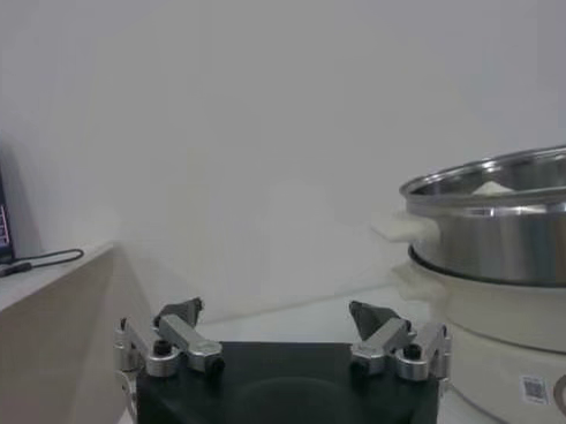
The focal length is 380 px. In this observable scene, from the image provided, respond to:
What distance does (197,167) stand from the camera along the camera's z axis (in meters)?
0.708

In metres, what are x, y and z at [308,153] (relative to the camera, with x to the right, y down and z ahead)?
(0.046, -0.107, 0.705)

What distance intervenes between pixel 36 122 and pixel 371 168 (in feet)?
2.115

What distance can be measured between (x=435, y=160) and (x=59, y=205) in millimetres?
720

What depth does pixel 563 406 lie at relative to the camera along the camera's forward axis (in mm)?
305

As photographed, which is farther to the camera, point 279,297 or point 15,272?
point 279,297

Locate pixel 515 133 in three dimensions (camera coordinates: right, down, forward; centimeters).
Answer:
(41.4, -14.1, 69.4)

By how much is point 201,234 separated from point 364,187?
1.054ft

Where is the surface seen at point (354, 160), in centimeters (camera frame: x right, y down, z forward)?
(13.0, -9.4, 70.6)

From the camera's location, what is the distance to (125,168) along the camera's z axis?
0.709m

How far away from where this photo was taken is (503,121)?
2.273 ft

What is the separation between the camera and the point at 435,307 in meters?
0.400

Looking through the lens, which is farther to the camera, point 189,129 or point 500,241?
point 189,129

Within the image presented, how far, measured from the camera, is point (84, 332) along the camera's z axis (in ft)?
2.458

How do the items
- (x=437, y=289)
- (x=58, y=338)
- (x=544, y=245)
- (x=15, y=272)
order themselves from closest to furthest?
(x=544, y=245), (x=437, y=289), (x=15, y=272), (x=58, y=338)

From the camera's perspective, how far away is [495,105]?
0.690 meters

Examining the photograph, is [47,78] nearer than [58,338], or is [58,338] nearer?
[47,78]

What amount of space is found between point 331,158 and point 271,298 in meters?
0.291

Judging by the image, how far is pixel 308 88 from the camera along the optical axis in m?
0.692

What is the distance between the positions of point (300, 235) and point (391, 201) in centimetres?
18.0

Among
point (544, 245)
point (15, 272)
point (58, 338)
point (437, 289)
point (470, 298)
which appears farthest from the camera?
point (58, 338)

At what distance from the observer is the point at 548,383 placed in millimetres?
308

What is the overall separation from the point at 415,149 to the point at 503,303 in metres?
0.432
